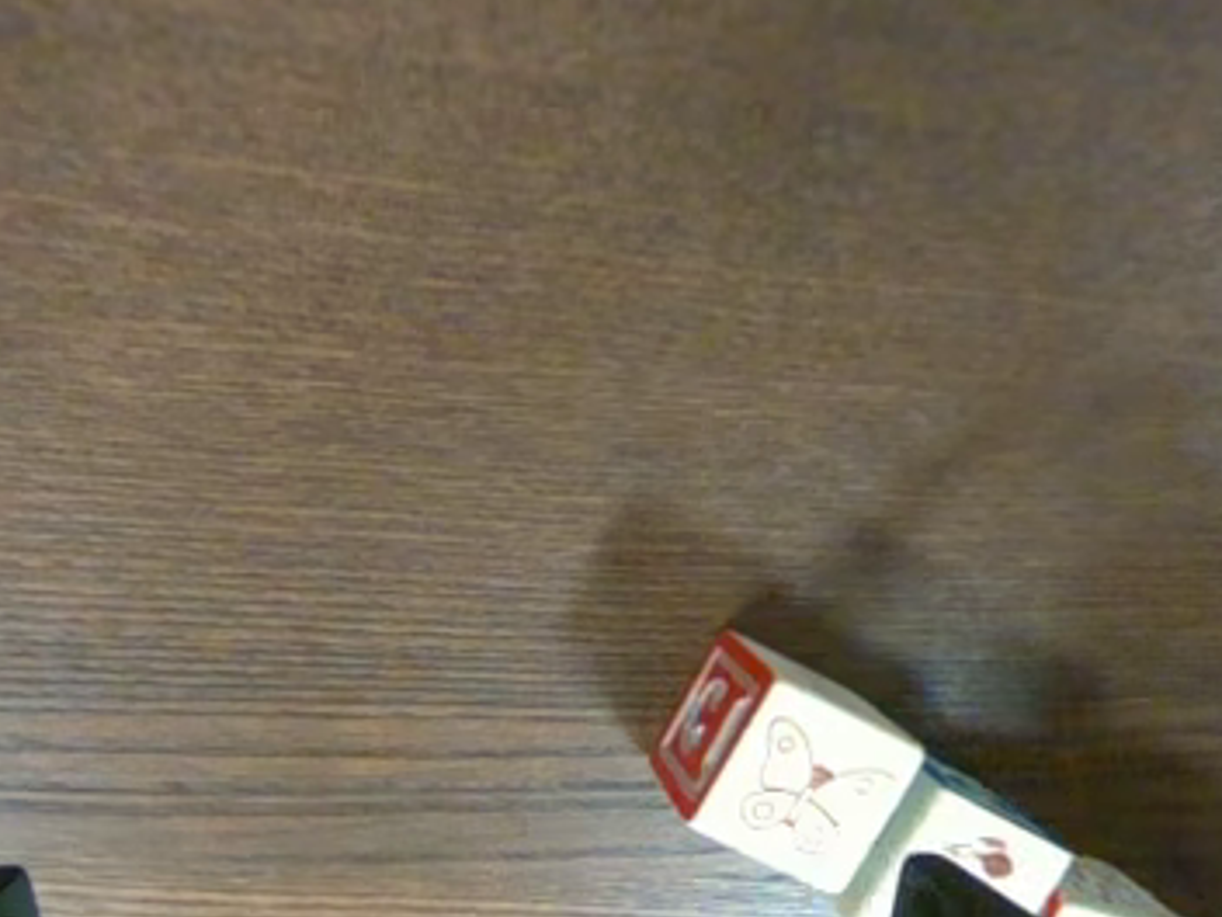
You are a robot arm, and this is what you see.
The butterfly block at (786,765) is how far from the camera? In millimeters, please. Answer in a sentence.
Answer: The range from the camera to the butterfly block at (786,765) is 186 mm.
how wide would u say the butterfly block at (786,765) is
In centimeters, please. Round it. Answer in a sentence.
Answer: The butterfly block at (786,765) is approximately 4 cm in width.
